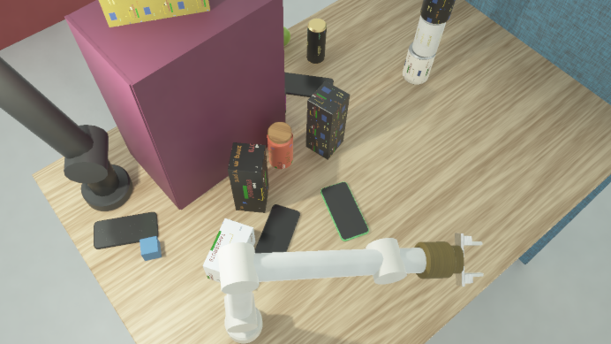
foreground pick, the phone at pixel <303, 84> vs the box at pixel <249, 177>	The box.
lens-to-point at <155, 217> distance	4.2 feet.
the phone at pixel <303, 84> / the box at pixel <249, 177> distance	1.5 feet.
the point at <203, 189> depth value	4.3 feet.
